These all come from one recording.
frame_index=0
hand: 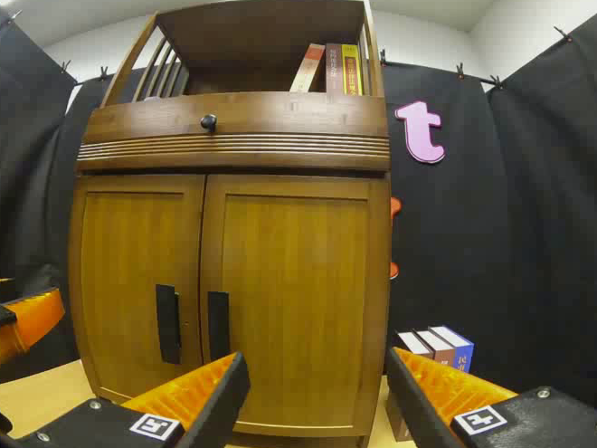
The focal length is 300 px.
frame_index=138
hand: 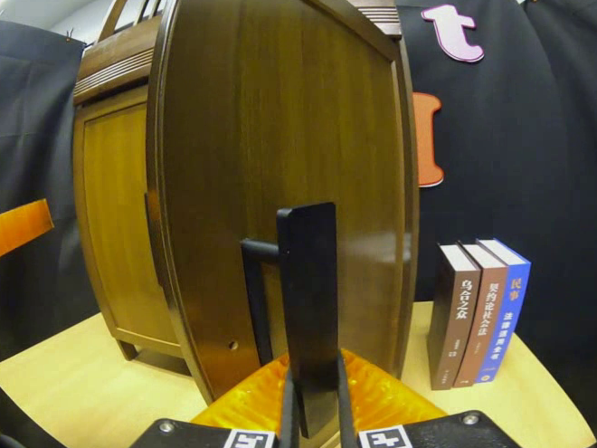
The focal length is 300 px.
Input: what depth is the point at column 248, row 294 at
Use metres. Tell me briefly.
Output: It's 0.134 meters away.
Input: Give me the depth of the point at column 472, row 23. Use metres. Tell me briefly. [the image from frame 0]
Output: 1.144 meters.
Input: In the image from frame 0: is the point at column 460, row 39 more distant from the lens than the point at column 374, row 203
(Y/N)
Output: Y
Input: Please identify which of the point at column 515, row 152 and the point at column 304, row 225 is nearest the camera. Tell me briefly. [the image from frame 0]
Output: The point at column 304, row 225 is the nearer one.
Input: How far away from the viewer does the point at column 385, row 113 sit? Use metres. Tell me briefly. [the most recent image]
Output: The depth is 0.219 meters.
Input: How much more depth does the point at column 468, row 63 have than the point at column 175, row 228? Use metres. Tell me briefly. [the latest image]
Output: 0.437 meters.
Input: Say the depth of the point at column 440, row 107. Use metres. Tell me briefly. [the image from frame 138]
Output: I'd say 0.591 meters.
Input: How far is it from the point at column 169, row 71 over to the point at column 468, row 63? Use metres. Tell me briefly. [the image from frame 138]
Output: 0.778 meters
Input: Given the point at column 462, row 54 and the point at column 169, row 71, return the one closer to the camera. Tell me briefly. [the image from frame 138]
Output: Pretty sure it's the point at column 169, row 71.
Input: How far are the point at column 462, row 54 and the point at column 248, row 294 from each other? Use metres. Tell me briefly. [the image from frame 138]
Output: I get 0.810 meters.
